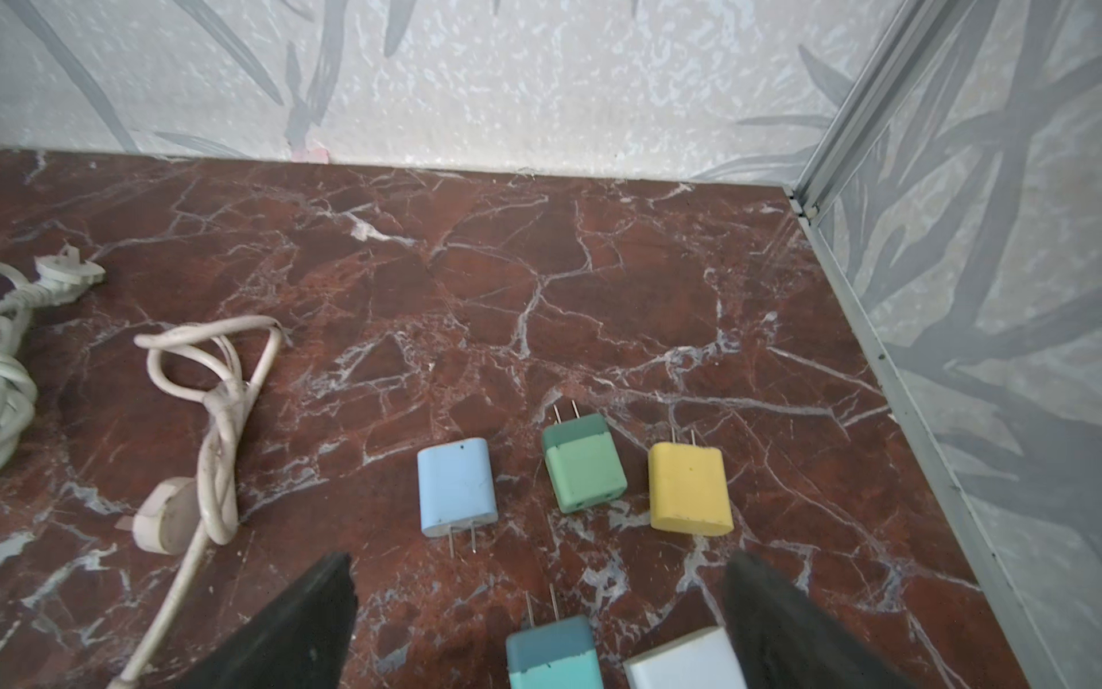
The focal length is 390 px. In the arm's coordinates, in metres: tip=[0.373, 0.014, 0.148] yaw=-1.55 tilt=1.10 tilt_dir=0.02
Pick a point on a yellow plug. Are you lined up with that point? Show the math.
Yellow plug: pixel (688, 490)
Where the gripper would land if lowered straight down: (537, 617)
Gap right in the picture ≈ 0.085 m
Gap up in the picture ≈ 0.056 m
Picture right, in the arm's axes = (cos(yaw), sin(yaw)) = (cos(-1.55), sin(-1.55)) = (0.021, -1.000)
Picture up, in the arm's axes = (-sin(yaw), cos(yaw)) = (1.000, 0.021)
Move = gap right · picture right + gap up · picture up = 0.085 · (0.021, -1.000) + 0.056 · (1.000, 0.021) = (0.058, -0.084) m
Target = tip + move = (0.373, 0.014) + (0.058, -0.084) = (0.431, -0.070) m
Length of the move = √(0.058² + (-0.084)²) = 0.102 m
Lined up (within 0.02 m)? 0.102 ≥ 0.02, so no
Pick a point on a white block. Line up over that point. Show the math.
White block: pixel (686, 662)
Where the gripper would land if lowered straight down: (537, 617)
Gap right in the picture ≈ 0.069 m
Gap up in the picture ≈ -0.017 m
Picture right, in the arm's axes = (cos(yaw), sin(yaw)) = (cos(-1.55), sin(-1.55)) = (0.021, -1.000)
Picture up, in the arm's axes = (-sin(yaw), cos(yaw)) = (1.000, 0.021)
Move = gap right · picture right + gap up · picture up = 0.069 · (0.021, -1.000) + (-0.017) · (1.000, 0.021) = (-0.016, -0.069) m
Target = tip + move = (0.373, 0.014) + (-0.016, -0.069) = (0.357, -0.055) m
Length of the move = √((-0.016)² + (-0.069)²) = 0.071 m
Lined up before the move (within 0.02 m)? 0.071 ≥ 0.02, so no
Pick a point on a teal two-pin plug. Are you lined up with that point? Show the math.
Teal two-pin plug: pixel (551, 653)
Where the gripper would land if lowered straight down: (537, 617)
Gap right in the picture ≈ 0.007 m
Gap up in the picture ≈ -0.015 m
Picture right, in the arm's axes = (cos(yaw), sin(yaw)) = (cos(-1.55), sin(-1.55)) = (0.021, -1.000)
Picture up, in the arm's axes = (-sin(yaw), cos(yaw)) = (1.000, 0.021)
Move = gap right · picture right + gap up · picture up = 0.007 · (0.021, -1.000) + (-0.015) · (1.000, 0.021) = (-0.015, -0.007) m
Target = tip + move = (0.373, 0.014) + (-0.015, -0.007) = (0.358, 0.007) m
Length of the move = √((-0.015)² + (-0.007)²) = 0.017 m
Lined up (within 0.02 m)? 0.017 < 0.02, so yes
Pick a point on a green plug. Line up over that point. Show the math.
Green plug: pixel (584, 464)
Where the gripper would land if lowered straight down: (537, 617)
Gap right in the picture ≈ 0.026 m
Gap up in the picture ≈ 0.069 m
Picture right, in the arm's axes = (cos(yaw), sin(yaw)) = (cos(-1.55), sin(-1.55)) = (0.021, -1.000)
Picture up, in the arm's axes = (-sin(yaw), cos(yaw)) = (1.000, 0.021)
Move = gap right · picture right + gap up · picture up = 0.026 · (0.021, -1.000) + 0.069 · (1.000, 0.021) = (0.070, -0.025) m
Target = tip + move = (0.373, 0.014) + (0.070, -0.025) = (0.443, -0.011) m
Length of the move = √(0.070² + (-0.025)²) = 0.074 m
Lined up before the move (within 0.02 m)? 0.074 ≥ 0.02, so no
